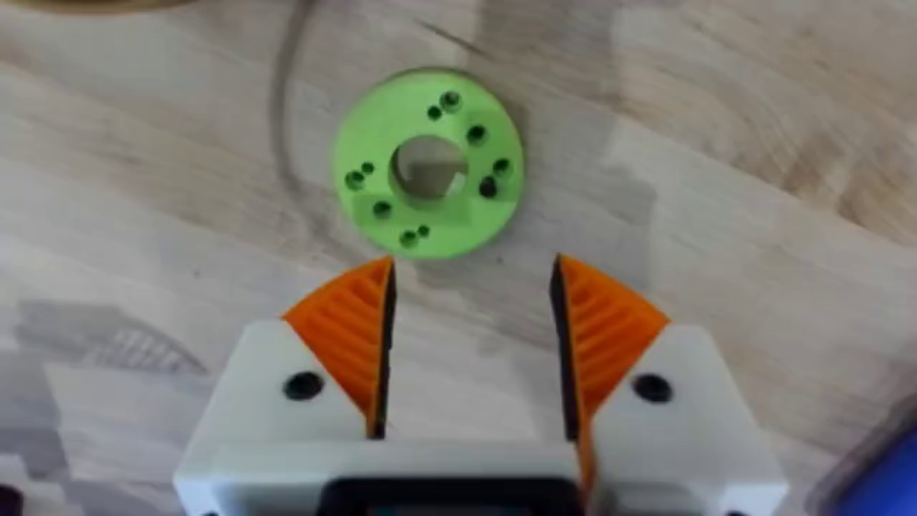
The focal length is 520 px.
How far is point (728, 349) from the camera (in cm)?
31.3
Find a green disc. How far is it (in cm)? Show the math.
Pixel: (427, 102)
Opposite edges: (334, 164), (522, 164)
Apparent size = 522 - 334 = 188 px
True size ≈ 8.6 cm
Distance = focal length · true size / apparent size = 520 · 8.6 / 188 = 23.8 cm
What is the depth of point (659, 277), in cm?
29.1
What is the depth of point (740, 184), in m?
0.27
